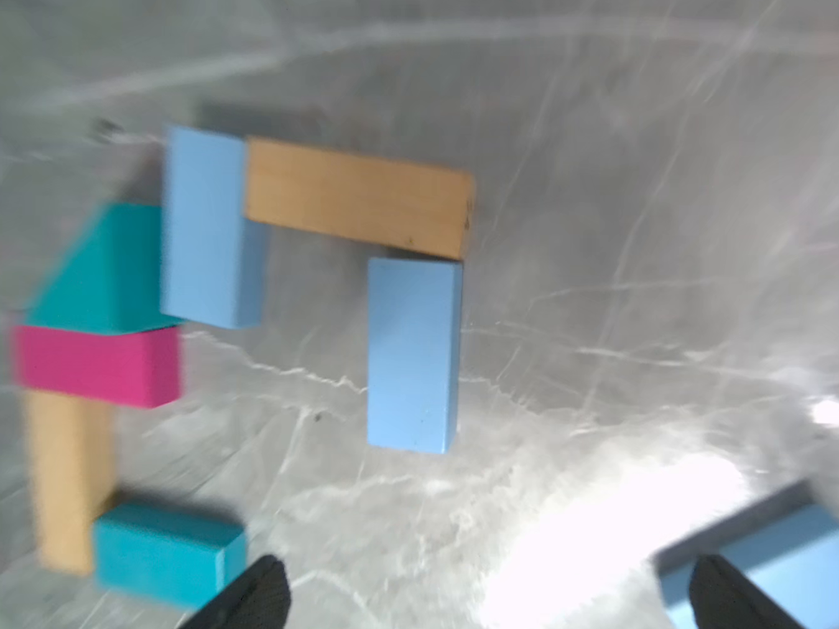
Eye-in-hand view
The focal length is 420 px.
Query: To crop away whatever lies beyond the teal block @ <101, 296>, on the side opposite the tan block @ <392, 203>, which edge of the image would you trim, right or left?
Result: left
Query: If a divider were set up midway between the tan block @ <392, 203> and the light blue block @ <213, 247>, which compartment would the tan block @ <392, 203> end up in, from the camera's view: left or right?
Result: right
Query: Relative to the light blue block @ <213, 247>, is the camera's pointing error a rightward one?
Result: yes
